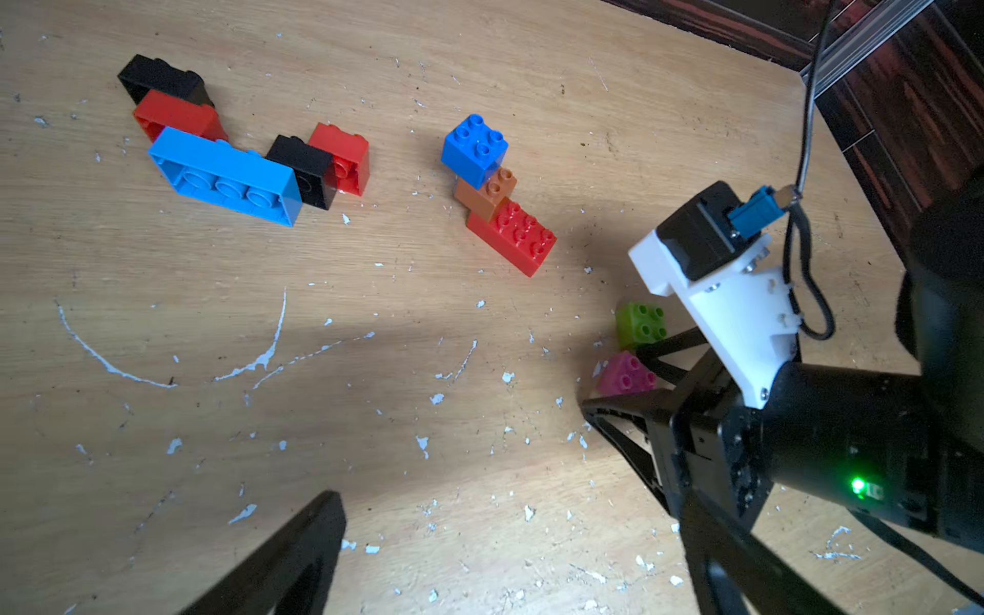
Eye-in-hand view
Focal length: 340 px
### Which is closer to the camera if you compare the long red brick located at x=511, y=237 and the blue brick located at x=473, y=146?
The blue brick

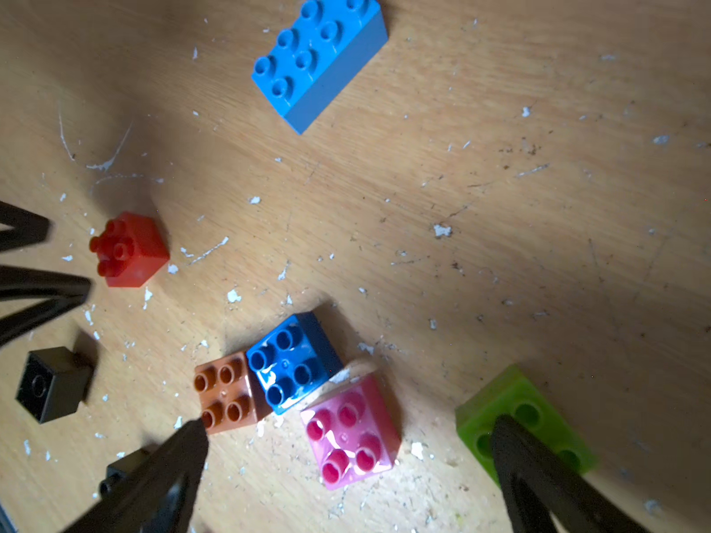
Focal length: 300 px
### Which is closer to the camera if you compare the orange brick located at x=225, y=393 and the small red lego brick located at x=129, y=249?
The orange brick

